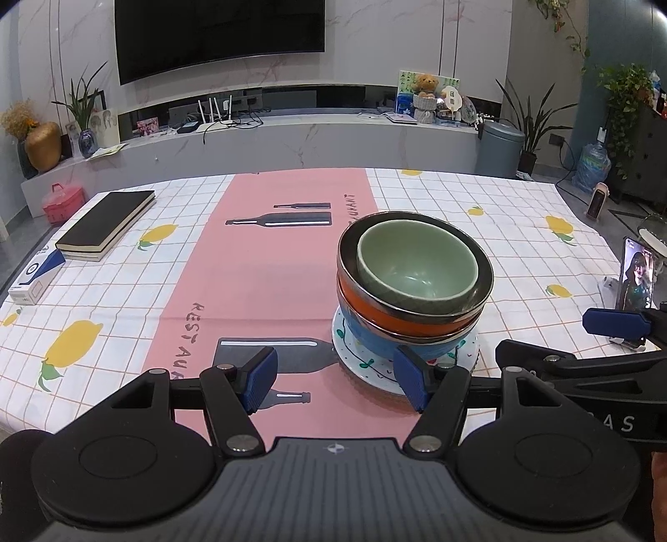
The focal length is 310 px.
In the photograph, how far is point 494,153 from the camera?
1403 mm

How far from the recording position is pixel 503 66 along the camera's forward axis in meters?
1.421

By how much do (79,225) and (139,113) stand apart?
1.564 metres

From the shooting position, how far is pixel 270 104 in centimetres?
159.3

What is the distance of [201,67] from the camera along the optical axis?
4.408ft

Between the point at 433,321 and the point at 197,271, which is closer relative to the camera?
the point at 433,321

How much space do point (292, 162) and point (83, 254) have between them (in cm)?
130.7

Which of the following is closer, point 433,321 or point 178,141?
point 433,321

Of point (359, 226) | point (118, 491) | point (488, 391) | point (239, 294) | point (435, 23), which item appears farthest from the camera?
point (435, 23)

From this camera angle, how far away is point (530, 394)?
78mm

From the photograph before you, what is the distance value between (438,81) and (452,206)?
1450mm

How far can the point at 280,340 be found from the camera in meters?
0.314

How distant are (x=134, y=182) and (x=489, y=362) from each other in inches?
75.24

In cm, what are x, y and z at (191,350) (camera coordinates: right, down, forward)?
(-15.1, 7.6, 29.9)

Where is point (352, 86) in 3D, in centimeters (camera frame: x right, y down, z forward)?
(10.7, -112.3, 156.8)

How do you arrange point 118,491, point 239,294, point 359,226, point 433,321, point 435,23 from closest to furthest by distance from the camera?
point 118,491 → point 433,321 → point 359,226 → point 239,294 → point 435,23

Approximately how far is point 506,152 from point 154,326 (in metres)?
1.683

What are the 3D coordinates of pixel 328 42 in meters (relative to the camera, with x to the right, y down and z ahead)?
(-0.034, -1.291, 1.347)

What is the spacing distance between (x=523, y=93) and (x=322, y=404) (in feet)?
7.409

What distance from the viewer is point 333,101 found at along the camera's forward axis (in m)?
1.629

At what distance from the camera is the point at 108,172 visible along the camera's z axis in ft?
4.646

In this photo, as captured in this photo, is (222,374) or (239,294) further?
(239,294)

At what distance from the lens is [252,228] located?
0.476m
